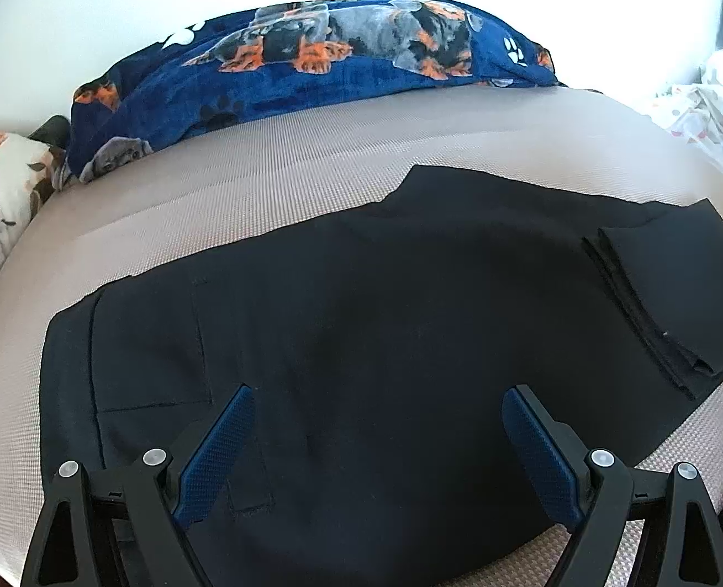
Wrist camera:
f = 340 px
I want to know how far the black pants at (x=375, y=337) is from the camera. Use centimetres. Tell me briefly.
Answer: I'd estimate 15.7 cm.
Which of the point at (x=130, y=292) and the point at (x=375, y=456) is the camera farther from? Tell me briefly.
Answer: The farther one is the point at (x=130, y=292).
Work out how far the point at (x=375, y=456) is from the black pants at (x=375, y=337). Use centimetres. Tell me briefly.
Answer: Roughly 5.5 cm in a straight line.
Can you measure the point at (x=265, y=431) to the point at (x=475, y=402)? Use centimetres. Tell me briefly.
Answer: It comes to 9.2 cm.
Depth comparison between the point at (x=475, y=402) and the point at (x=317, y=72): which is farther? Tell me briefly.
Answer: The point at (x=317, y=72) is further.
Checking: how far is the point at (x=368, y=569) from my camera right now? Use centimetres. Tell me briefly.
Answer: I'd say 9.6 cm.
